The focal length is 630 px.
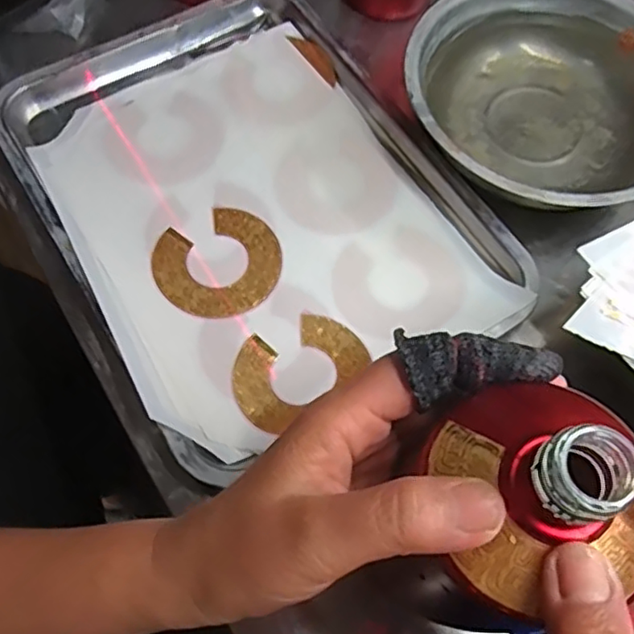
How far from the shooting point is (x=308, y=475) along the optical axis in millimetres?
212

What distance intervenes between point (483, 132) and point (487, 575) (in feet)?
1.197

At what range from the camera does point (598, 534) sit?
0.606 feet

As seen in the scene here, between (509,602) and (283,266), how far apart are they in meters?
0.280

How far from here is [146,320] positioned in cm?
39.4

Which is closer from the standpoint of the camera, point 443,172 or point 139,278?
point 139,278

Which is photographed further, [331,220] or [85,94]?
[85,94]

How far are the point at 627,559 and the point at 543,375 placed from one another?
0.063 metres

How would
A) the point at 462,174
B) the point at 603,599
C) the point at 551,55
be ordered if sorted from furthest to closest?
the point at 551,55
the point at 462,174
the point at 603,599

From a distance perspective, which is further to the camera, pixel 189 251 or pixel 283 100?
pixel 283 100

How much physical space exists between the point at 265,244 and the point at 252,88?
13.5 cm

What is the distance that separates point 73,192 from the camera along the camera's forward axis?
436 mm

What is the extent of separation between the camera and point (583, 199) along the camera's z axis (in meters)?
0.402

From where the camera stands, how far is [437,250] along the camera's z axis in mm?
432

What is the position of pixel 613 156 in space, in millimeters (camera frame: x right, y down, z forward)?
(212, -114, 466)

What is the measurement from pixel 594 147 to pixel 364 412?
350 millimetres

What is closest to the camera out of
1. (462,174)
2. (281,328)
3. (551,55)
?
(281,328)

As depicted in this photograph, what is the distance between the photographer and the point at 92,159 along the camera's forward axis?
456 mm

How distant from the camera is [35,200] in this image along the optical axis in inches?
16.69

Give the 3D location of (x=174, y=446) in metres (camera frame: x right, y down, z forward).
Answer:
(-0.081, 0.074, 0.355)

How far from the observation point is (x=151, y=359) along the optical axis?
378 millimetres

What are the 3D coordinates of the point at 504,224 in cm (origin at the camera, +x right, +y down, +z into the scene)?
(12.5, -6.1, 43.2)

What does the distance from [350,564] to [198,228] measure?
30.2 centimetres
